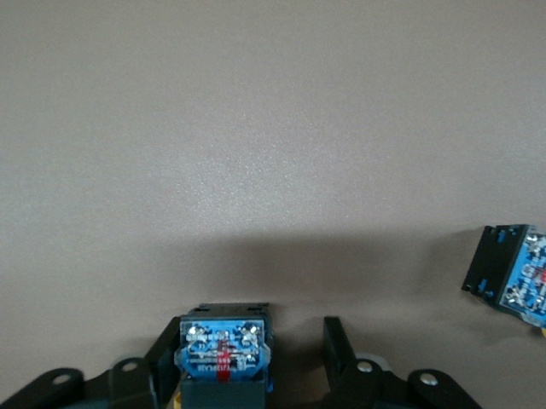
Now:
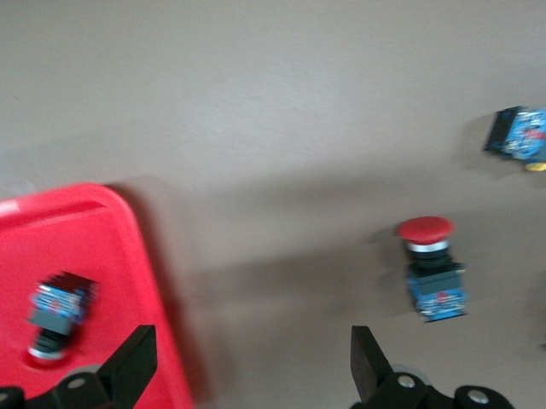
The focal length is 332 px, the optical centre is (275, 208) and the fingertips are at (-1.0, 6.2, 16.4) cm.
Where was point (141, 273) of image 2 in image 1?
out of view
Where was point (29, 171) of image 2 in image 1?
out of view
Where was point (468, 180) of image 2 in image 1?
[438, 338]
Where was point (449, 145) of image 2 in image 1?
[405, 274]
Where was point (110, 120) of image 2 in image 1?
out of view
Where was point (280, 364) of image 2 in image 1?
out of view
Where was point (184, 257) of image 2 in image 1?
out of view
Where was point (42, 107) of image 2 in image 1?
out of view
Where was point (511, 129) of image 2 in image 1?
[516, 266]
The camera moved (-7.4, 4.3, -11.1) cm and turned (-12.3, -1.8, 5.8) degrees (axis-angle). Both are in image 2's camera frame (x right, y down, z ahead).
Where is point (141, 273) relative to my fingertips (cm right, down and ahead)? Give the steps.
Same point in image 1: out of view, so can't triangulate
Estimated depth ≈ 27.9 cm
Right of the camera ≈ -11.4 cm
Down from the camera ≈ 5.6 cm
From the fingertips = (right, down, depth) - fingertips = (-11.4, 5.6, 27.9) - (-1.0, 6.2, 16.4) = (-10.4, -0.6, 11.5) cm
If I closed now, would that point be between the fingertips? no
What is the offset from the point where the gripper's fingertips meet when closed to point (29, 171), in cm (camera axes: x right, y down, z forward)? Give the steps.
Same point in image 1: out of view, so can't triangulate
Estimated depth ≈ 29.1 cm
Right of the camera ≈ -21.9 cm
Down from the camera ≈ -3.2 cm
From the fingertips = (right, down, depth) - fingertips = (-21.9, -3.2, 29.1) - (-1.0, 6.2, 16.4) = (-20.9, -9.4, 12.7) cm
If I closed now, would that point be between the fingertips? no
